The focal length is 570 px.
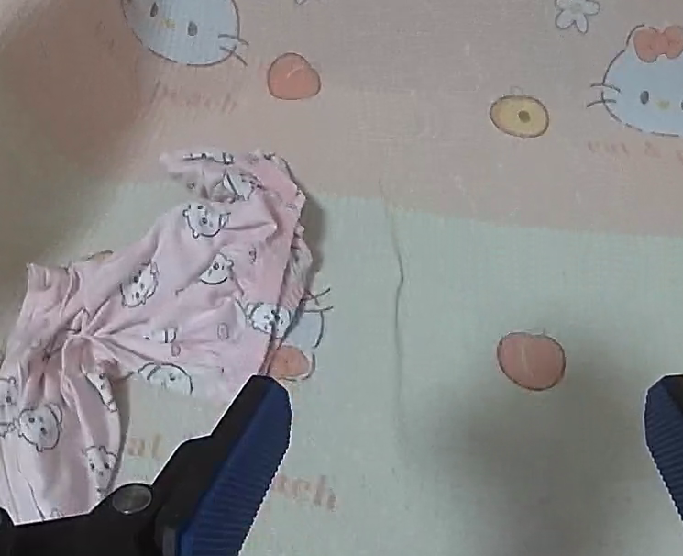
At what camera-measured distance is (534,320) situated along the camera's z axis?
445 mm

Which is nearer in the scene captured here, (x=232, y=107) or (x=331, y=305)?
(x=331, y=305)

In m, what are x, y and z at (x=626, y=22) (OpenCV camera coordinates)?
(0.314, -0.292, 0.536)

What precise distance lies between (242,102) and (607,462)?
0.560 meters

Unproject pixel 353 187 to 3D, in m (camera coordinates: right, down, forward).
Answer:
(0.011, -0.090, 0.562)

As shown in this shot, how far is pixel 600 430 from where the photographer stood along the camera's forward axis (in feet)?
1.251

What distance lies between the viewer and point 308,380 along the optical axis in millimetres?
431

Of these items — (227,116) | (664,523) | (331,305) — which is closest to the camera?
(664,523)

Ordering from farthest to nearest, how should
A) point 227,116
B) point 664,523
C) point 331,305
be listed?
point 227,116, point 331,305, point 664,523

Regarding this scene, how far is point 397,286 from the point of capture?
47.9 cm

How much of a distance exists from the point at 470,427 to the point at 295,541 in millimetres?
152

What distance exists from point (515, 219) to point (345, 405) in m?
0.243

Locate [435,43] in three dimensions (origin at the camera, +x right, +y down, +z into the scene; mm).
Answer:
(101, -271, 611)

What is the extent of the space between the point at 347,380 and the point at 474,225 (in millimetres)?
196

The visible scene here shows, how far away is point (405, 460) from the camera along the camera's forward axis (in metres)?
0.388

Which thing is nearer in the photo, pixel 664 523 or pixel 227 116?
pixel 664 523

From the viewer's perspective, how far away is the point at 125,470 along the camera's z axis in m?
0.390

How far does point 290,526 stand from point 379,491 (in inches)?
2.64

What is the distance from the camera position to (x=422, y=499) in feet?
1.210

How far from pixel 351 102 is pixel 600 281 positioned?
358 mm

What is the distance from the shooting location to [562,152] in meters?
0.578

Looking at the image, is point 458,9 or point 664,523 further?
point 458,9

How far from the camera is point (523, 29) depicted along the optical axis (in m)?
0.575
